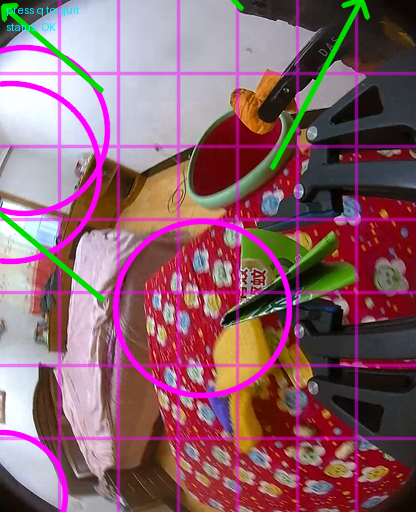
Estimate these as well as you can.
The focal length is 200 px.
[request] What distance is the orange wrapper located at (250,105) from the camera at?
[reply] 0.137 m.
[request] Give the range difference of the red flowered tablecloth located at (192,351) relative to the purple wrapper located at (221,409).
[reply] 0.118 m.
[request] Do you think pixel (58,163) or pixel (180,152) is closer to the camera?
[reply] Pixel (180,152).
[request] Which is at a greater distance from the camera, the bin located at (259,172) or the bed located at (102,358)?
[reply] The bed.
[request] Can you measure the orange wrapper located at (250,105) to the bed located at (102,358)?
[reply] 1.074 m.
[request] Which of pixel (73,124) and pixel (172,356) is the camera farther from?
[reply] Pixel (73,124).
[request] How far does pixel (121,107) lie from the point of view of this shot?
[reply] 1.024 m.
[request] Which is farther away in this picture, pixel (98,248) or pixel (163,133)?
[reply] Pixel (163,133).
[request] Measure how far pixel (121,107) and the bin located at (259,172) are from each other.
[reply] 1.454 m.
